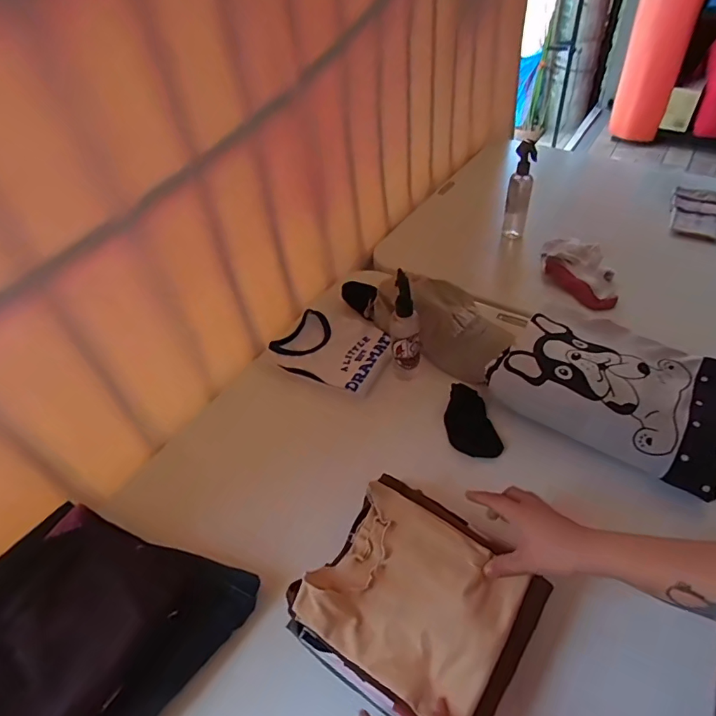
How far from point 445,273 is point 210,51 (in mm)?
617

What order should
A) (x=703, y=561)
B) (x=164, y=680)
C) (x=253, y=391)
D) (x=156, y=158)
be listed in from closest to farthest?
(x=703, y=561), (x=164, y=680), (x=156, y=158), (x=253, y=391)

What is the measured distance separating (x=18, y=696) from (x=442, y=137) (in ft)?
4.31

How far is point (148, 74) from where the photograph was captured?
546 millimetres

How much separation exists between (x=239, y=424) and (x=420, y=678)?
17.44 inches

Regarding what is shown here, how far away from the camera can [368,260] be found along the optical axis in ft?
3.48

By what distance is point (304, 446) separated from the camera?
726mm

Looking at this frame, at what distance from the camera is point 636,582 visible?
404mm

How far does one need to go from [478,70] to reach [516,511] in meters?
1.13

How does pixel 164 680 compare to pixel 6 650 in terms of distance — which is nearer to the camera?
pixel 6 650

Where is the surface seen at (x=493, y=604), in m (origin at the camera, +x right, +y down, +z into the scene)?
(0.140, 0.253, 0.469)

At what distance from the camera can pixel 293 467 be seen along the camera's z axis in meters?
0.71

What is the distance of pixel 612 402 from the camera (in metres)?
0.62

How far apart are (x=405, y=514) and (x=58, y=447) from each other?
0.43 m

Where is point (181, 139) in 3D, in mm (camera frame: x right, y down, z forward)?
(-217, -271, 608)

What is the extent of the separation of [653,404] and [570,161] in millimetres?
948

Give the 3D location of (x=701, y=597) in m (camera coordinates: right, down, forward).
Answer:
(0.283, 0.198, 0.365)

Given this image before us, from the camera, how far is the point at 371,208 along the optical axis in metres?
1.05

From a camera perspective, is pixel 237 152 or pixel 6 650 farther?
pixel 237 152

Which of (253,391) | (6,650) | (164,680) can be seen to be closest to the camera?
(6,650)

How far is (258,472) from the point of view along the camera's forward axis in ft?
2.30

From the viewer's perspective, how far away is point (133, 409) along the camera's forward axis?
0.68m

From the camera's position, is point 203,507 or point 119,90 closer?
point 119,90
